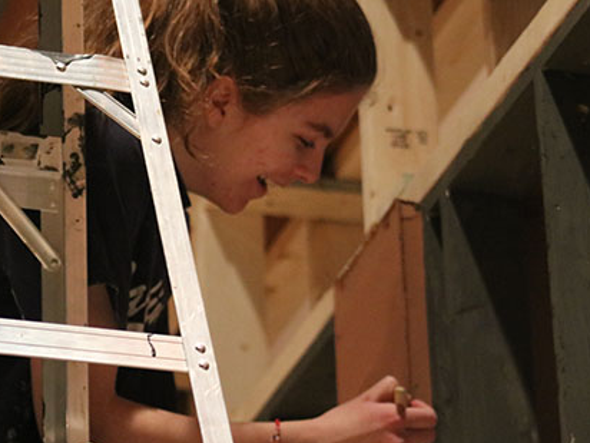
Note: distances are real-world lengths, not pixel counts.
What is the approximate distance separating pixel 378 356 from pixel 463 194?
0.35 meters

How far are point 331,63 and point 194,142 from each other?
0.78ft

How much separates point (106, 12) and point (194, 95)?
0.54 ft

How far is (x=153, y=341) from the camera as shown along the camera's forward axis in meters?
2.58

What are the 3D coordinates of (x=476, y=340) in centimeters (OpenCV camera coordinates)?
(30, 20, 458)

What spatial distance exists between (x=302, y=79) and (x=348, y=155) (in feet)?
10.6

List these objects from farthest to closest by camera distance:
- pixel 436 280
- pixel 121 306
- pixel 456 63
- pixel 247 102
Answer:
pixel 456 63
pixel 436 280
pixel 247 102
pixel 121 306

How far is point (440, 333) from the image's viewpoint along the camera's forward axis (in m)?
4.65

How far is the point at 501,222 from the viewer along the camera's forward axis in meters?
4.72

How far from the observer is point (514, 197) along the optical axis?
188 inches

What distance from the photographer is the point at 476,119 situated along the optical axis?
457 centimetres

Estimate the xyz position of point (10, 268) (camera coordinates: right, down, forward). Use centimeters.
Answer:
(-33, 5, 316)

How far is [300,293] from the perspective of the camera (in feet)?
26.3

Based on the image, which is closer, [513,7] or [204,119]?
[204,119]

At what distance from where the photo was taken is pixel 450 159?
4687mm

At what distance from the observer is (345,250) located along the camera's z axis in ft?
24.5

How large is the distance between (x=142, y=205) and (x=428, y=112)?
5.83ft

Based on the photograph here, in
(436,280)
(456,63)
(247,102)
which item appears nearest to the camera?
(247,102)

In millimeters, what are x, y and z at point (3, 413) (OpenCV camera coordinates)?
(-359, 236, 3401)

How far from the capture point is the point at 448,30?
6.87 metres

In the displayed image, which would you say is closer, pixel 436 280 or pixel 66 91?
pixel 66 91

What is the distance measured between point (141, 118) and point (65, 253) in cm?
22

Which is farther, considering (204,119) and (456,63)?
(456,63)
